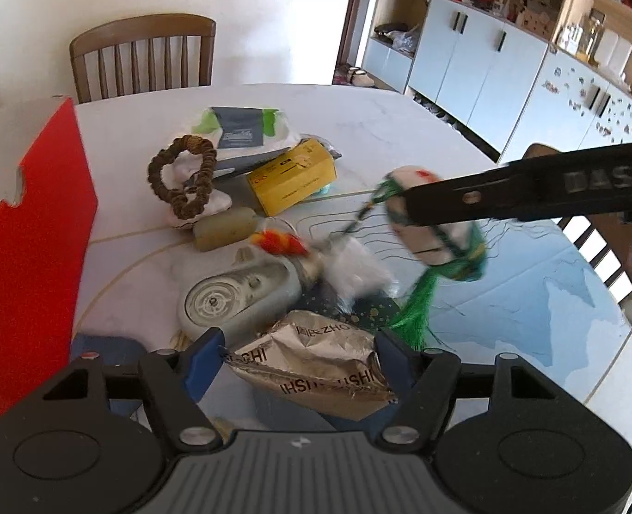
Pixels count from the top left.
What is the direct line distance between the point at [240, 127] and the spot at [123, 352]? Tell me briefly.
~20.4 centimetres
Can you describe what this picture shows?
A black gripper reaches over a pale table holding a pile of small household items, including a crumpled shiny wrapper, a yellow box and a brown braided ring, with a wooden chair and white cabinets behind.
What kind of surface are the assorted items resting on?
A pale, marble-look tabletop
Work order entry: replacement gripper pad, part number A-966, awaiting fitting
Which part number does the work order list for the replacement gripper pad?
The part number listed is A-966.
